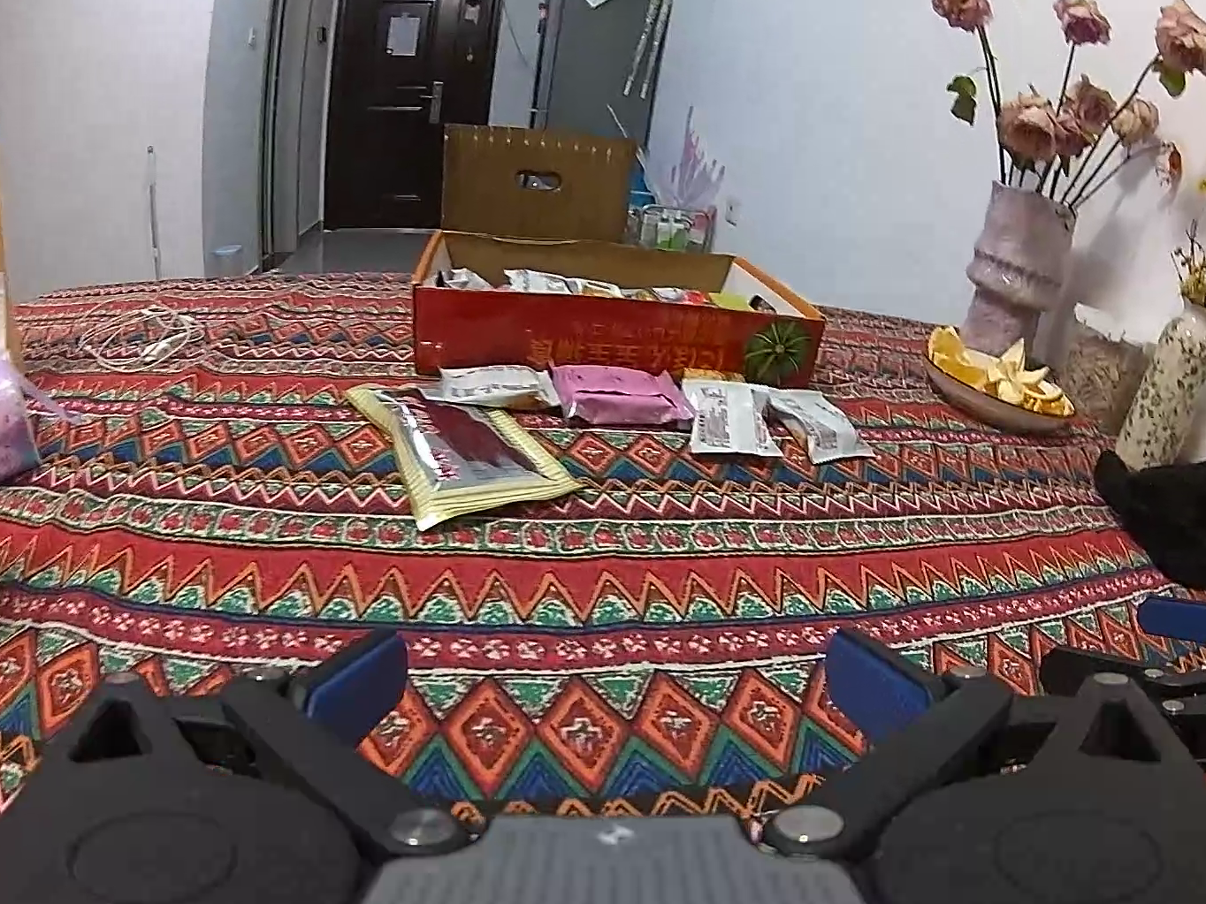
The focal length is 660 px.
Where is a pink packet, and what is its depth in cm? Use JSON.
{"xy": [620, 397], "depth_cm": 44.2}
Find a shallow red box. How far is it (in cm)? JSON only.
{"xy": [615, 339], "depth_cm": 49.0}
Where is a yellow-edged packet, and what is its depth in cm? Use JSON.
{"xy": [469, 454], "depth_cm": 36.6}
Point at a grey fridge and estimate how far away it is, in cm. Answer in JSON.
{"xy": [598, 34], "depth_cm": 257.4}
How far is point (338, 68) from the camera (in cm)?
369.2
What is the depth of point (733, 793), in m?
0.211
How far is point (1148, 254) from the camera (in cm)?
60.2
